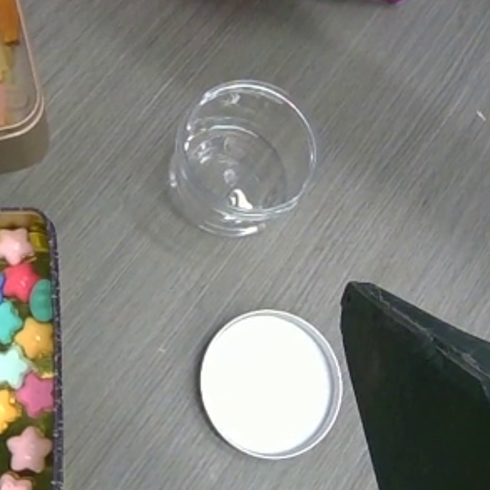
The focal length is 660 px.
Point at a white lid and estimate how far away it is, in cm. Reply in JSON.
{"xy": [271, 388], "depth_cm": 39.0}
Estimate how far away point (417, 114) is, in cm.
46.2
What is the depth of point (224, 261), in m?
0.414
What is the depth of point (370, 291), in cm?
13.4
